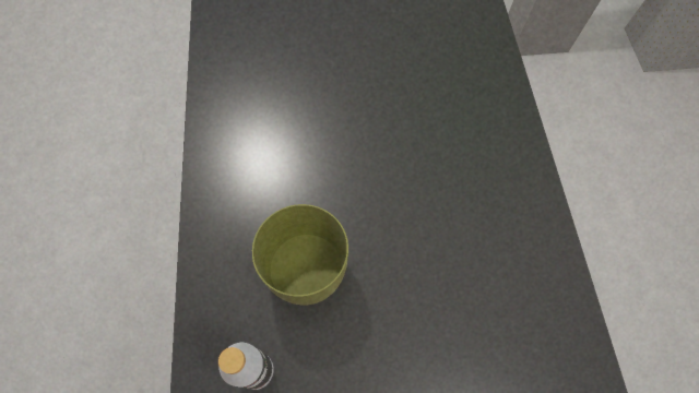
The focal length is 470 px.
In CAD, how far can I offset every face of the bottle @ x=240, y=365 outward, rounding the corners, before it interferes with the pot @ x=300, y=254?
Approx. 7.7 cm.
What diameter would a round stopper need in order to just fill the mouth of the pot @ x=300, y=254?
Approx. 13.5 cm.
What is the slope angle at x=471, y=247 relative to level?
Approx. 0 degrees.
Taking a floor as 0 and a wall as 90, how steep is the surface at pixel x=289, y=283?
Approx. 0 degrees.
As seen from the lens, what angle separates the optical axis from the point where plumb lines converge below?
Approx. 24 degrees.
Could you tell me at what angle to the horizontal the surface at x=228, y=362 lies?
Approx. 0 degrees.
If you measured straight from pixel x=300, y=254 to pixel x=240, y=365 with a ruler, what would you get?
Approx. 25.3 cm.
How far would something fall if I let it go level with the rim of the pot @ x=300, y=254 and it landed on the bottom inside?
Approx. 10.6 cm.
